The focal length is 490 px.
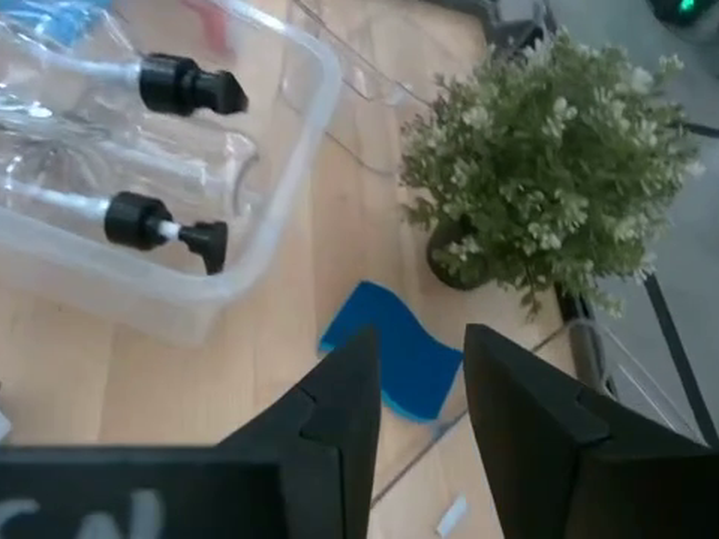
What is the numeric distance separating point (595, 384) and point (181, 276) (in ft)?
1.213

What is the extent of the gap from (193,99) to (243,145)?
2.41 inches

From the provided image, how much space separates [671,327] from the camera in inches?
70.54

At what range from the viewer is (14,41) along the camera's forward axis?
0.863 feet

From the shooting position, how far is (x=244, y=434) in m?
0.061

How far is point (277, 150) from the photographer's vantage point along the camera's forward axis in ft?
1.443

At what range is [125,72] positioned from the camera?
252 mm

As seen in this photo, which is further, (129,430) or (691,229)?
(691,229)

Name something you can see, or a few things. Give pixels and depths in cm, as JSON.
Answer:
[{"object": "blue sponge", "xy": [393, 360], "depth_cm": 37.7}]

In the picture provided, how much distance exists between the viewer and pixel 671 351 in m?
1.742

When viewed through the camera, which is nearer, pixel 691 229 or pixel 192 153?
pixel 192 153

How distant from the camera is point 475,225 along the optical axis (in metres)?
0.304

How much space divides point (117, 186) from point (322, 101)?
131 millimetres

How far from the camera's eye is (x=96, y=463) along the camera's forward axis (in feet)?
0.113

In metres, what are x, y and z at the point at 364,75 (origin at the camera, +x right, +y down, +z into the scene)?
(0.006, -0.209, 0.520)

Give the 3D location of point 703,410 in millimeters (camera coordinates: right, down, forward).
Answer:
(1205, 496, 1659)

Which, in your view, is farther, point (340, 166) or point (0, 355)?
point (340, 166)

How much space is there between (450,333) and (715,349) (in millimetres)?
1918
